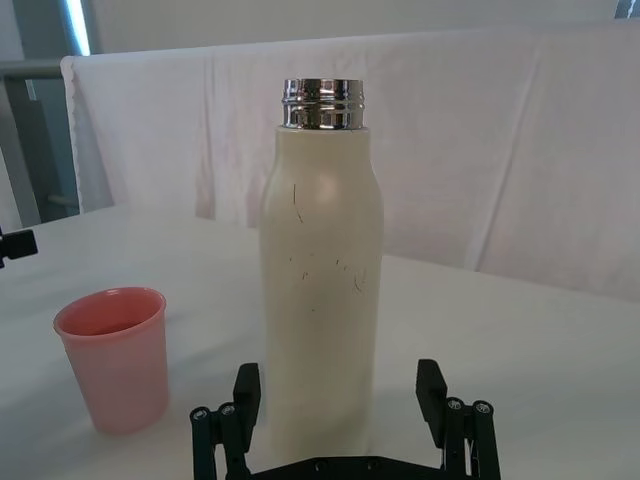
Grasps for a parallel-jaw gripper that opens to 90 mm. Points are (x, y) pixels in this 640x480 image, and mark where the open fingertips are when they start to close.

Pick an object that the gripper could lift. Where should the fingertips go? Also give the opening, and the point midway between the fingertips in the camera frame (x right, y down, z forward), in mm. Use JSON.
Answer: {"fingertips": [[43, 367], [185, 330]], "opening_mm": 89, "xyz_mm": [-141, 70, 271]}

